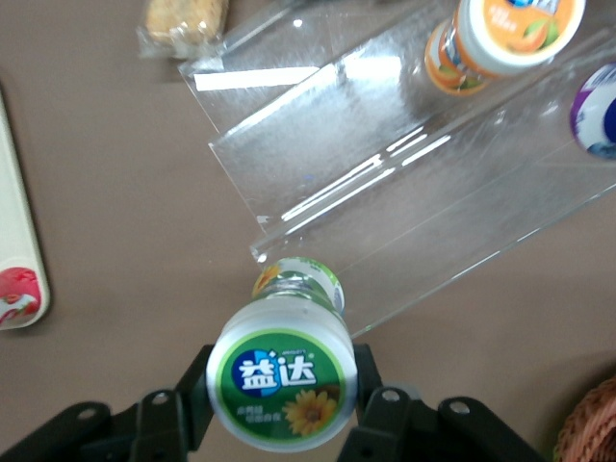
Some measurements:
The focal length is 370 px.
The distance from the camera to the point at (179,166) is 359 mm.
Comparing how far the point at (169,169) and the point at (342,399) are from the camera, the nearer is the point at (342,399).
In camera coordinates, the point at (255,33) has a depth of 336 mm.
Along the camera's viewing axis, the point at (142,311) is 381 mm out.
